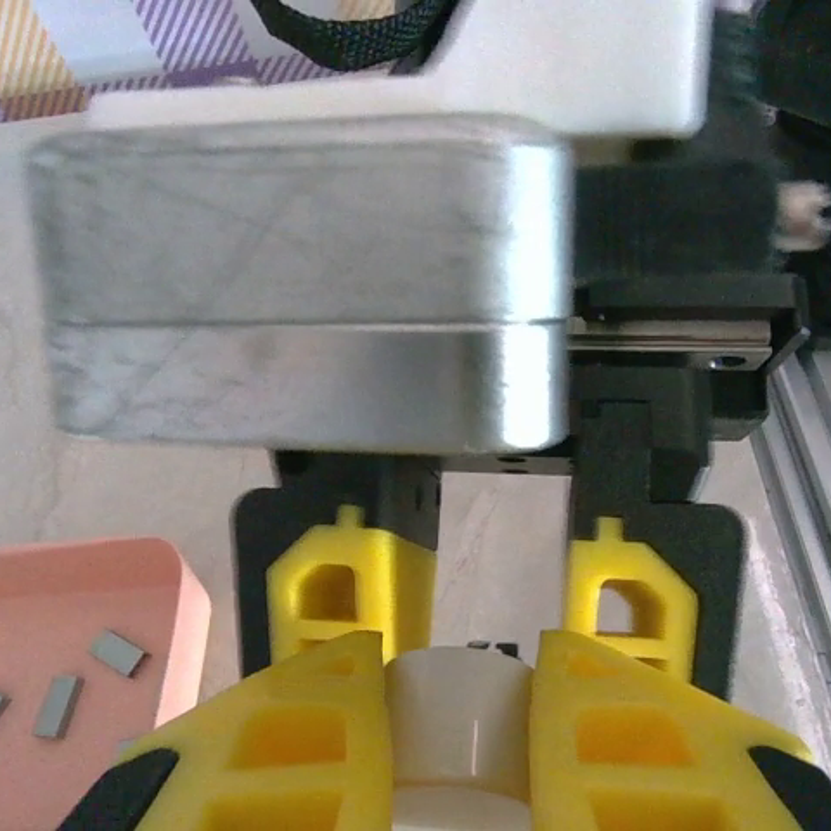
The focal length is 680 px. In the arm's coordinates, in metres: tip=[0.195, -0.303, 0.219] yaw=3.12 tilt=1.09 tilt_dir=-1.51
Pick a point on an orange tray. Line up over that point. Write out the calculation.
Orange tray: at (16, 580)
Going straight down, the gripper lands at: (538, 819)
Error right in the picture ≈ -0.236 m
Error up in the picture ≈ 0.098 m
Picture right, in the arm's axes = (cos(yaw), sin(yaw)) = (cos(3.12), sin(3.12)) = (-1.000, 0.022)
Picture up, in the arm's axes = (-sin(yaw), cos(yaw)) = (-0.022, -1.000)
Move = error right · picture right + error up · picture up = -0.236 · (-1.000, 0.022) + 0.098 · (-0.022, -1.000) = (0.234, -0.103) m
Goal = tip + move = (0.195, -0.303) + (0.234, -0.103) = (0.429, -0.406) m
Distance to move = √(0.234² + (-0.103)²) = 0.256 m
Lined up to begin with (within 0.02 m)? 0.256 ≥ 0.02, so no
